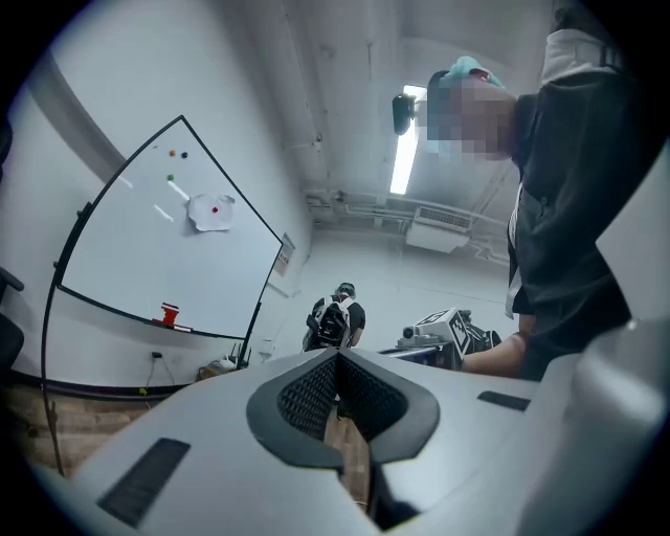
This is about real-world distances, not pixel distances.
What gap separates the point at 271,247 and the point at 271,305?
1.308m

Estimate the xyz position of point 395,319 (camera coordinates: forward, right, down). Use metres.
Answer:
(2.462, 0.986, 0.846)

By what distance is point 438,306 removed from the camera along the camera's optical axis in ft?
8.102

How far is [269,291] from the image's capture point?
2.225 metres

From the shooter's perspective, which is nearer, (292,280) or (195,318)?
(195,318)

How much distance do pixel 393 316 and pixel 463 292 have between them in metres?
1.492

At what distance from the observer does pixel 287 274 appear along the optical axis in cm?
259.0

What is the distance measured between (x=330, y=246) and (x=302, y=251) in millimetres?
590

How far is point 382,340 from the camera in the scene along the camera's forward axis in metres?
2.346

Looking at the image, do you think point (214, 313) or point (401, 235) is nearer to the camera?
point (214, 313)

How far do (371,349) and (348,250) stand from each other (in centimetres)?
183.6

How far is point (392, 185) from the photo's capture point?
1761 mm

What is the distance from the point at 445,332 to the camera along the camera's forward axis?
0.191 meters

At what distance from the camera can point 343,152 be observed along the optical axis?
188.6cm

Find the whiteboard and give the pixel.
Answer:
(137, 263)

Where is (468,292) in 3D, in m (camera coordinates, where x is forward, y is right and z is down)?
(2.485, 2.532, 0.454)

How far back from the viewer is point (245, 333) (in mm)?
1117

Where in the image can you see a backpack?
(335, 317)

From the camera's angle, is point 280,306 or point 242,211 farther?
point 280,306
